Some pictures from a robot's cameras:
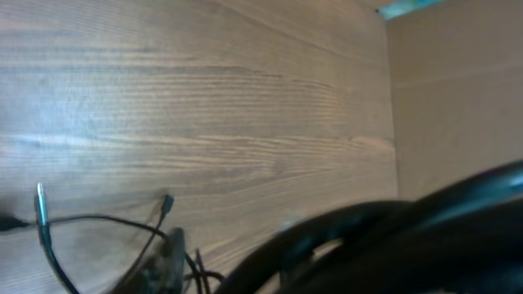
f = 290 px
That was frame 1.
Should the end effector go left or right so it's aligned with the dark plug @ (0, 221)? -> Left, as far as I can tell.
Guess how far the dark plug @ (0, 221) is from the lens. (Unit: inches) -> Depth: 11.2 inches.
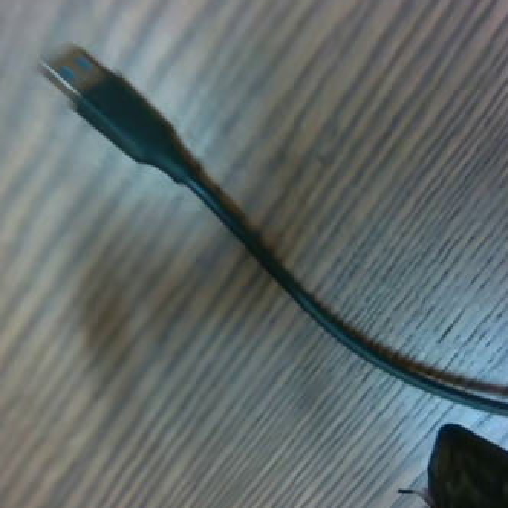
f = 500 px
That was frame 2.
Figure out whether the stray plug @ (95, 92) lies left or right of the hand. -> For the stray plug @ (95, 92), it's left.
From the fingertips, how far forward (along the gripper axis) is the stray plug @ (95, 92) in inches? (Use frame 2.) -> I'd say 2.9 inches.
